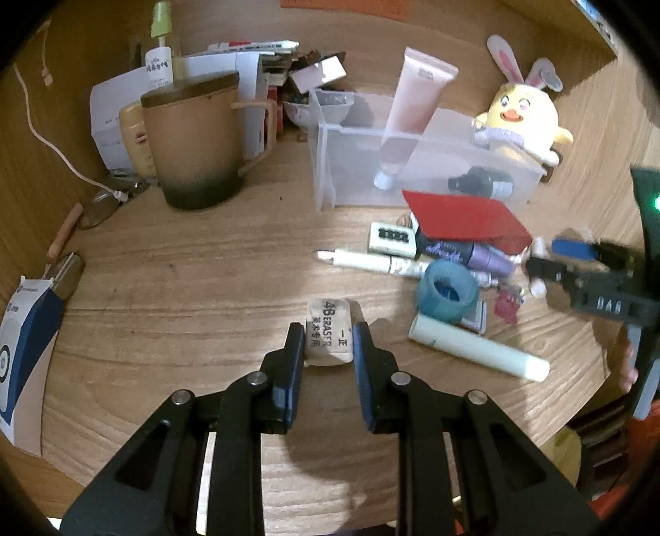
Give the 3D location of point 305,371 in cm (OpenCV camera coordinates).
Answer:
(-1.3, 5.6, 12.6)

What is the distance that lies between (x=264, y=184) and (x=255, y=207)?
4.1 cm

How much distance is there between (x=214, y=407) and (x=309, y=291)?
0.335 ft

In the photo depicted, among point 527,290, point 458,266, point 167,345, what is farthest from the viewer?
point 527,290

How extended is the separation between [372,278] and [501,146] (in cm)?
27.8

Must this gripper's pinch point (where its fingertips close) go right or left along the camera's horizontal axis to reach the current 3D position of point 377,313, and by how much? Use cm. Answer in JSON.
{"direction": "right", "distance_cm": 3.0}

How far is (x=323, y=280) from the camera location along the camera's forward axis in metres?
0.167

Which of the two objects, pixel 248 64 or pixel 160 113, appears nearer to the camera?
pixel 160 113

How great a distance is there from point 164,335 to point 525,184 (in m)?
0.356

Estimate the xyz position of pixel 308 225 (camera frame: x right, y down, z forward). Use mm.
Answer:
(-18, -33, 203)

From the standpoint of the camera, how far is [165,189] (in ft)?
0.618

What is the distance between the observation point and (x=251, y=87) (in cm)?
20.4

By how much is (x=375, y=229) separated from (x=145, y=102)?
21.0 cm

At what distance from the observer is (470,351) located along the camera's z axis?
0.412 ft

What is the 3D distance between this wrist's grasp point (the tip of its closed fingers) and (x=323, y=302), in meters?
0.017

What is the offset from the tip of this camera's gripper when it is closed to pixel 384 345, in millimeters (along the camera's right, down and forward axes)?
(32, 11, 9)

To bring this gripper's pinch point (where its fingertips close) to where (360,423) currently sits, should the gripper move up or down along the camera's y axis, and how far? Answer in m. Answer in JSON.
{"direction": "down", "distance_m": 0.044}

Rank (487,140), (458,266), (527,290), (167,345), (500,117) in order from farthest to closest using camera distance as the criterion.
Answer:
(500,117) → (487,140) → (527,290) → (458,266) → (167,345)

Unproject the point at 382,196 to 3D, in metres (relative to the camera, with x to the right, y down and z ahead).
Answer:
(0.046, -0.062, 0.215)

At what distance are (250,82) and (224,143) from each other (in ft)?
0.297

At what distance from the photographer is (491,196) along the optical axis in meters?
0.223

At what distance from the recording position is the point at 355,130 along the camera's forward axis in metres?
0.162

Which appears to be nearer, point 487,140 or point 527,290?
point 527,290

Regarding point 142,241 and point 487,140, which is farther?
point 487,140

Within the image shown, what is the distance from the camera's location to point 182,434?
0.048m

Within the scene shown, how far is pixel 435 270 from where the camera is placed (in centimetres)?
15.2

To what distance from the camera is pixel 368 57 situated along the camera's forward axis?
311mm
